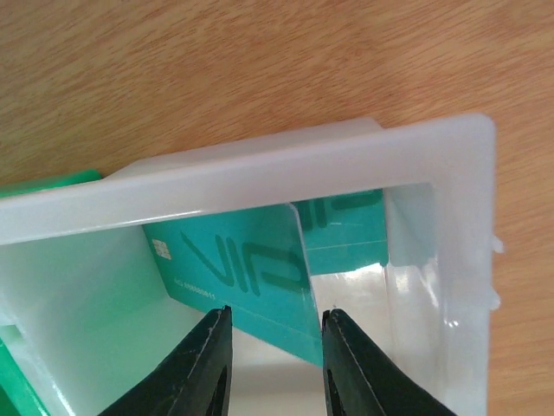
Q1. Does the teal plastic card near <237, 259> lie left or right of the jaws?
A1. left

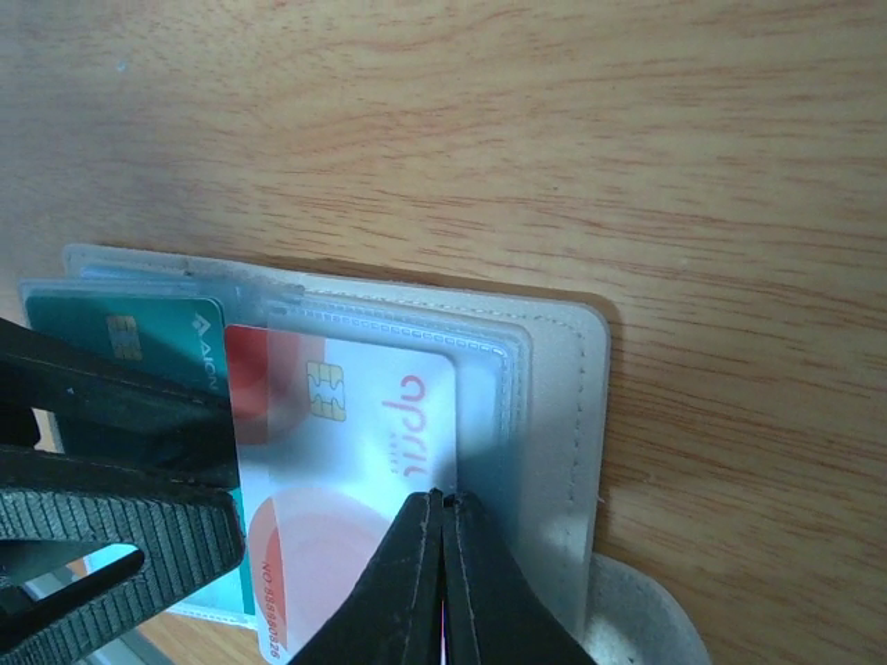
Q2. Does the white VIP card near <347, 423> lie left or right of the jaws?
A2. left

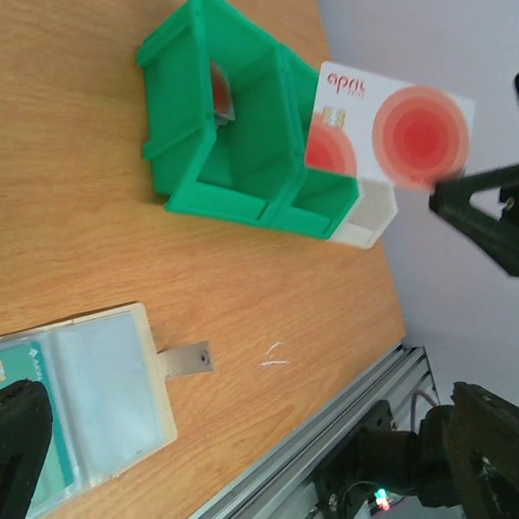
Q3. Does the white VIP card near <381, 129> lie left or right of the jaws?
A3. right

